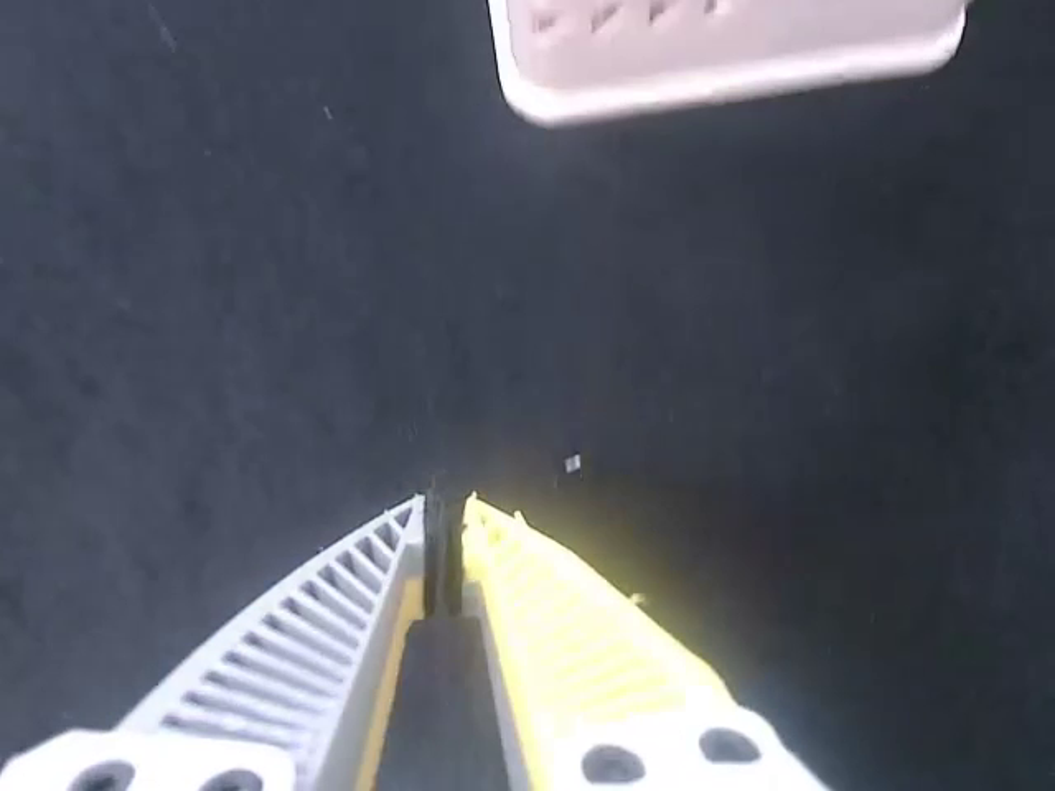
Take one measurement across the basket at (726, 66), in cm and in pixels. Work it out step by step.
True span ≈ 13.7 cm
Edges: (497, 63), (945, 63)
Span in pixels = 945 − 497 = 448 px
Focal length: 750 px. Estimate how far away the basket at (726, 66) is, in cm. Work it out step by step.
Depth = focal length × true span / span in pixels = 750 × 13.7 / 448 = 22.9 cm
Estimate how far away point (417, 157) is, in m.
0.23
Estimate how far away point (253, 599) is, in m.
0.19
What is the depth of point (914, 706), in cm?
16.8
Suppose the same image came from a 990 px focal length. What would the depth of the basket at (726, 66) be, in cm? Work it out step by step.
Depth = focal length × true span / span in pixels = 990 × 13.7 / 448 = 30.3 cm
